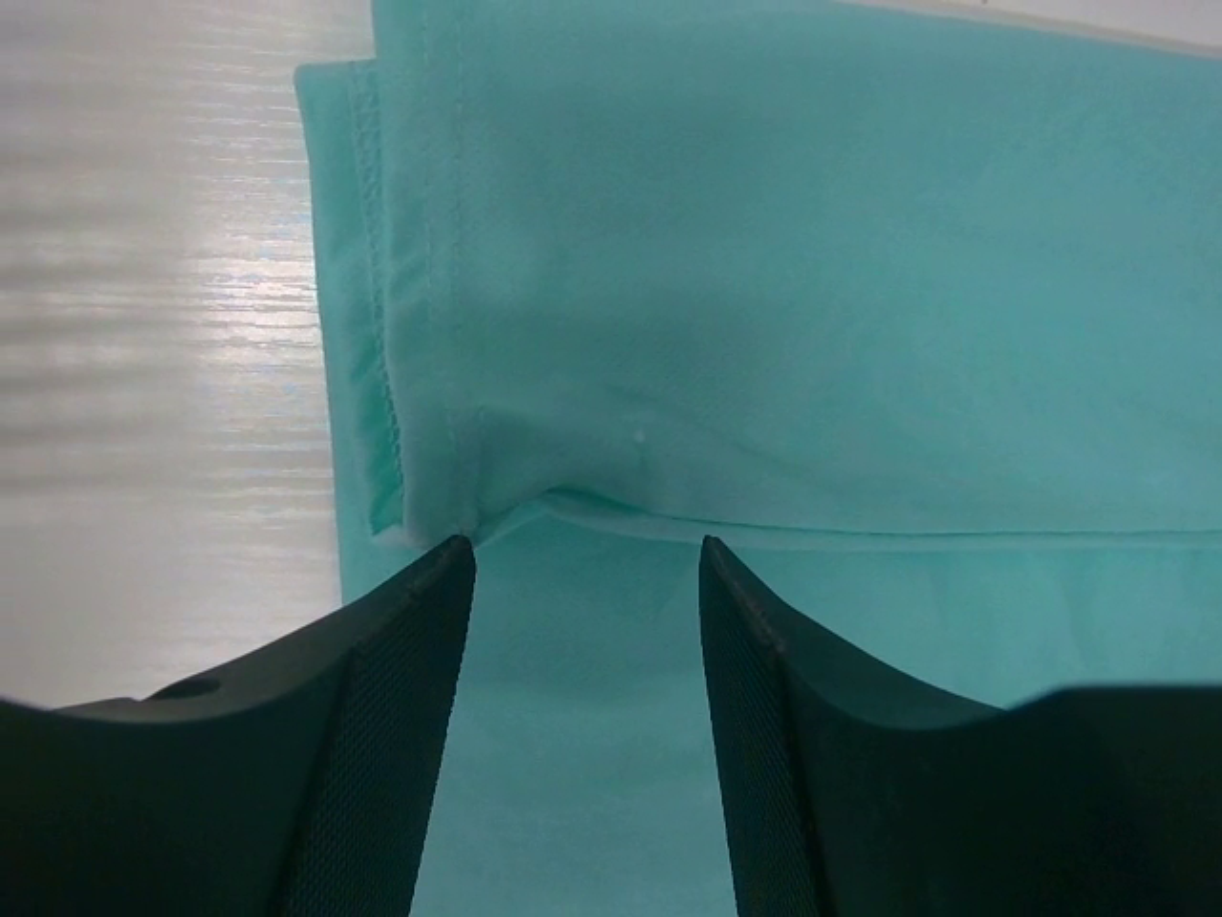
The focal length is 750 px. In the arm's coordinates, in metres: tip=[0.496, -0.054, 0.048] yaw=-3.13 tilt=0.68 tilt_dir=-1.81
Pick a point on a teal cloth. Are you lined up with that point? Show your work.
Teal cloth: pixel (579, 807)
Going straight down, the gripper lands at: (559, 504)
Error right in the picture ≈ 0.005 m
Error up in the picture ≈ -0.087 m
Picture right, in the arm's axes = (cos(yaw), sin(yaw)) = (cos(-3.13), sin(-3.13)) = (-1.000, -0.012)
Picture up, in the arm's axes = (-sin(yaw), cos(yaw)) = (0.012, -1.000)
Move = error right × picture right + error up × picture up = 0.005 × (-1.000, -0.012) + (-0.087) × (0.012, -1.000) = (-0.006, 0.087) m
Target = tip + move = (0.496, -0.054) + (-0.006, 0.087) = (0.490, 0.033) m
Length of the move = √((-0.006)² + 0.087²) = 0.087 m
Lined up (within 0.02 m)? 0.087 ≥ 0.02, so no
